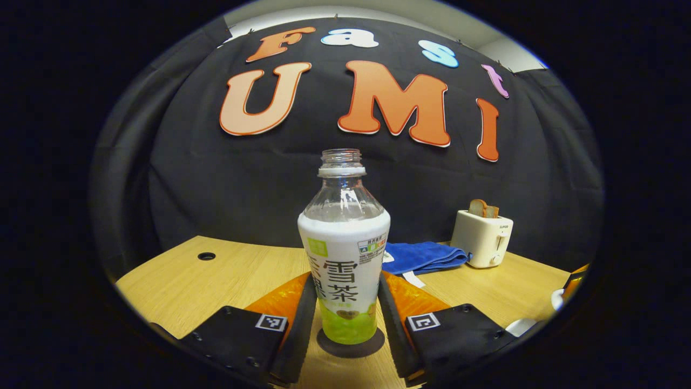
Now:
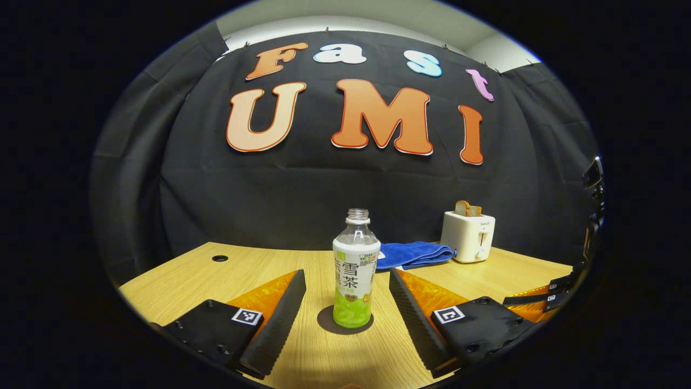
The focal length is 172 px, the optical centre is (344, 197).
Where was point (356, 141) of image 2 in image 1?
[366, 126]
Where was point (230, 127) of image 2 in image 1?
[224, 109]
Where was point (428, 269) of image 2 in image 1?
[441, 275]
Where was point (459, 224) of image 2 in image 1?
[475, 225]
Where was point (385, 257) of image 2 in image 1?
[393, 261]
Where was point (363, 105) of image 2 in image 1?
[375, 88]
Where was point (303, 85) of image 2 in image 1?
[308, 65]
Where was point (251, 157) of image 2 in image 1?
[246, 141]
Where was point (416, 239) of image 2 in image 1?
[425, 239]
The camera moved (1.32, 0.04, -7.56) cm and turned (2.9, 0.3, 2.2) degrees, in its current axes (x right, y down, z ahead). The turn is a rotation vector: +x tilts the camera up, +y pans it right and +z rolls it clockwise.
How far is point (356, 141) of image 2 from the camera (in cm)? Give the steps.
In image 1: (366, 126)
Lens distortion: too large to triangulate
Depth ≈ 52.5 cm
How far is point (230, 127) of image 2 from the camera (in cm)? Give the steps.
In image 1: (224, 109)
Lens distortion: too large to triangulate
Depth ≈ 49.5 cm
